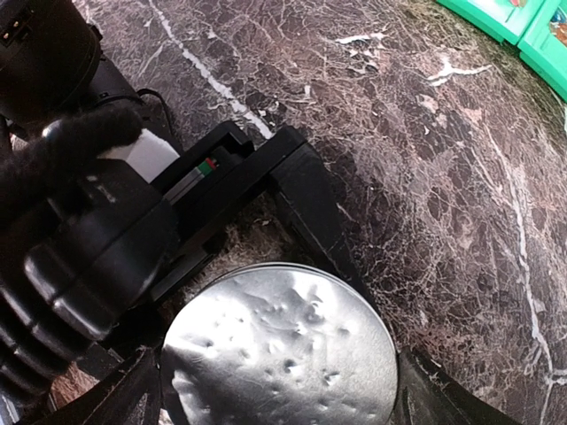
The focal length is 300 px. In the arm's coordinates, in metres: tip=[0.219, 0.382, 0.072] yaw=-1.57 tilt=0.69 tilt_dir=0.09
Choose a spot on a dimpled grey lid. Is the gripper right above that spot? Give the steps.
Dimpled grey lid: pixel (278, 344)
Going straight down, the gripper lands at: (276, 367)
Gap right in the picture ≈ 0.001 m
Gap up in the picture ≈ 0.009 m
Picture right, in the arm's axes = (cos(yaw), sin(yaw)) = (cos(-1.57), sin(-1.57)) = (0.001, -1.000)
Picture up, in the arm's axes = (-sin(yaw), cos(yaw)) = (1.000, 0.001)
Move = gap right × picture right + gap up × picture up = 0.001 × (0.001, -1.000) + 0.009 × (1.000, 0.001) = (0.009, -0.001) m
Target = tip + move = (0.219, 0.382) + (0.009, -0.001) = (0.228, 0.381) m
Length of the move = √(0.009² + (-0.001)²) = 0.009 m
Lined up (within 0.02 m)? 0.009 < 0.02, so yes
